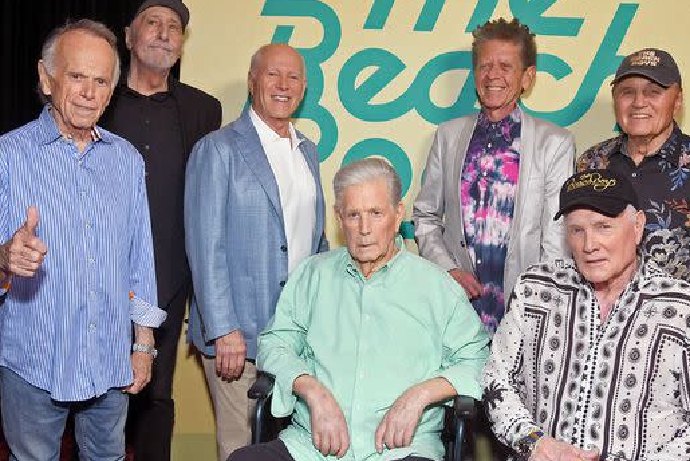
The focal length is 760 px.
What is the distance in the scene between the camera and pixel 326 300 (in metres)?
2.61

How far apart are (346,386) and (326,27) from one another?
1.79 m

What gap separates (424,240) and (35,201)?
5.03 feet

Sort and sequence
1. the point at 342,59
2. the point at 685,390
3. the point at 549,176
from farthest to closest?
the point at 342,59 > the point at 549,176 > the point at 685,390

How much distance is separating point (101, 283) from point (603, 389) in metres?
1.53

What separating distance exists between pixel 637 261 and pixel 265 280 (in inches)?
53.8

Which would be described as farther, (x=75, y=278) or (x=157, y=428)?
(x=157, y=428)

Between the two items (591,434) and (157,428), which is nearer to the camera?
(591,434)

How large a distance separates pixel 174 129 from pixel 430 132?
114 cm

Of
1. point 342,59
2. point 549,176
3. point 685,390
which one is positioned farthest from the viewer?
point 342,59

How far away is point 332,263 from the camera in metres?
2.67

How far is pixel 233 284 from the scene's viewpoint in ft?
9.73

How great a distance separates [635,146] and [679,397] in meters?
1.04

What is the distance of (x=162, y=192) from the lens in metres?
3.12

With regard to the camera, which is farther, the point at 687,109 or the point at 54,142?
the point at 687,109

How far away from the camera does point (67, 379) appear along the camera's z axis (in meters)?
2.26

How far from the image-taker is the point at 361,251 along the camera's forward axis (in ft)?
8.24

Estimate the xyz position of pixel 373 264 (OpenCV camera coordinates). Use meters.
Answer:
(0.10, 0.12, 2.59)

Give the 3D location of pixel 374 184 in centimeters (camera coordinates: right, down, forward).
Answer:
(10, -15, 250)

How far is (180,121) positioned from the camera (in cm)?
320

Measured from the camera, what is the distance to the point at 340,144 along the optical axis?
3556mm

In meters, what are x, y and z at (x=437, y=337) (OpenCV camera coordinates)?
(0.31, 0.36, 2.54)

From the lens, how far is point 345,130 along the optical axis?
11.6 ft
